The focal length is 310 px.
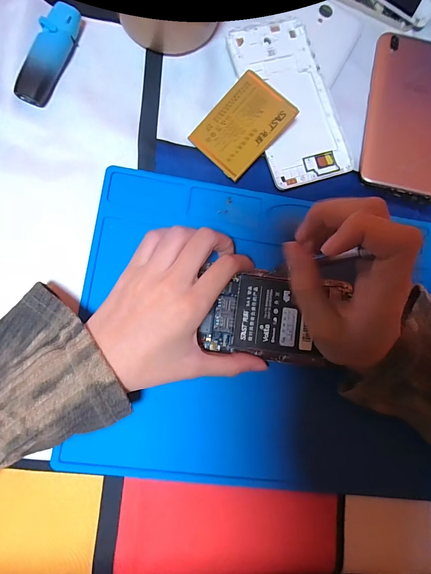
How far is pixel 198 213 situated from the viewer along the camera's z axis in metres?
0.252

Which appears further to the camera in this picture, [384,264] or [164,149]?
[164,149]

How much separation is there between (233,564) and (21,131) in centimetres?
36.4

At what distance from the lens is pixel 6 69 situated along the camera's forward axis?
9.56 inches

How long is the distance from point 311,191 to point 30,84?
0.776 feet

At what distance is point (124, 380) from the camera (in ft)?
0.647

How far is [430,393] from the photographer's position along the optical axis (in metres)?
0.207

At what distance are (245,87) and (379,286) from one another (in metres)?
0.196

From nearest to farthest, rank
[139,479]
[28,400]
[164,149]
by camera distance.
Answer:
[28,400]
[139,479]
[164,149]

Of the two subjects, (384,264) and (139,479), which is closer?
(384,264)

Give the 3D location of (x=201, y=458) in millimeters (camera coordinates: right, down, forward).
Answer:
(-11, 130, 235)

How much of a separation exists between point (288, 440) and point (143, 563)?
0.135m

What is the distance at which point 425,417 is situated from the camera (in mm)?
217

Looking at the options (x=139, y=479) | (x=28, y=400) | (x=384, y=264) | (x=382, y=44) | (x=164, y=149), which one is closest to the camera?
(x=384, y=264)

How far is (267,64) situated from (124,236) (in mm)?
190

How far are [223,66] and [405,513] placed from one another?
0.402 meters

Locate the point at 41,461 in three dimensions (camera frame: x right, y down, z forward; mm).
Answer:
(-122, 122, 216)

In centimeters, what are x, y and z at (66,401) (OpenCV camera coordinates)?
(-8.8, 6.8, 18.3)

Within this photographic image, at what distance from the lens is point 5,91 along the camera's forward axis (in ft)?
0.795

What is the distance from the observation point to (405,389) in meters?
0.211

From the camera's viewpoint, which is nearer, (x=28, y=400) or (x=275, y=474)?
(x=28, y=400)

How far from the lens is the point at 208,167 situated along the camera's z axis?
10.04 inches

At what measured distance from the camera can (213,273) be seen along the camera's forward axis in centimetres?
20.4
